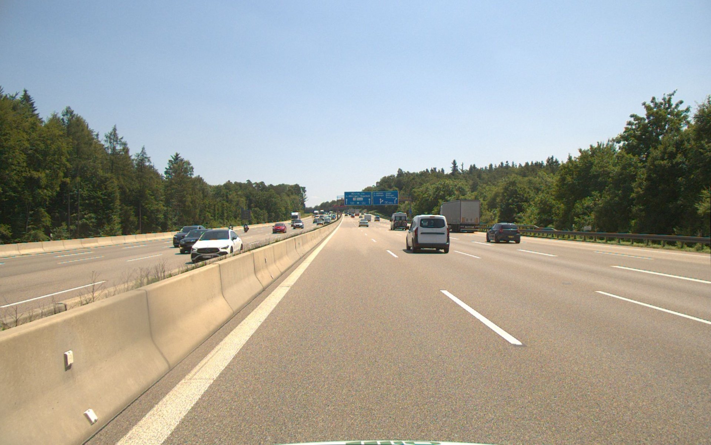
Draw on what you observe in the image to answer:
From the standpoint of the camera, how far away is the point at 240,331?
8.25 m

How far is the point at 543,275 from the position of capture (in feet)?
56.8

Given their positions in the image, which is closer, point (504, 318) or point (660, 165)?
point (504, 318)

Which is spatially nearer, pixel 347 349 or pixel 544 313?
pixel 347 349

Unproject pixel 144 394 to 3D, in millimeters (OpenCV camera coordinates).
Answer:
(-1860, 1436, 5128)

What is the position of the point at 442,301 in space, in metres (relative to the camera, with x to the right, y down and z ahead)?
(1.57, 1.52, 11.59)

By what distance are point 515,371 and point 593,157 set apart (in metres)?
56.3

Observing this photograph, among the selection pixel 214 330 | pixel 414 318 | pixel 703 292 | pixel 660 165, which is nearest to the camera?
pixel 214 330

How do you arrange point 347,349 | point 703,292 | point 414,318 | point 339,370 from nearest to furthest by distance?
1. point 339,370
2. point 347,349
3. point 414,318
4. point 703,292

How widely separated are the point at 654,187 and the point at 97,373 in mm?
49927

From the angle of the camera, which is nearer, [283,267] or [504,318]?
[504,318]

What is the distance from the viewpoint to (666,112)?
5520cm

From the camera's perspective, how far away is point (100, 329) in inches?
188

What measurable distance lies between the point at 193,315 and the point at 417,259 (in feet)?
58.5

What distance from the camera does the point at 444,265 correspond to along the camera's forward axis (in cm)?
2093

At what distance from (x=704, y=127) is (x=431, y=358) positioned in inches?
1809

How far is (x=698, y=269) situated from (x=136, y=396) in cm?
2012

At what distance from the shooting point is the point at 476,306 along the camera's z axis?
1086 cm

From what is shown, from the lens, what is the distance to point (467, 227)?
247 feet

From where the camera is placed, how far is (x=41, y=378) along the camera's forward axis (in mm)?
3821

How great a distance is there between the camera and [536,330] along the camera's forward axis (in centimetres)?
860

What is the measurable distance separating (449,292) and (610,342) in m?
5.54

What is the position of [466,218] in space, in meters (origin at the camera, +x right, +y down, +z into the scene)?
(13.12, -0.01, 74.97)
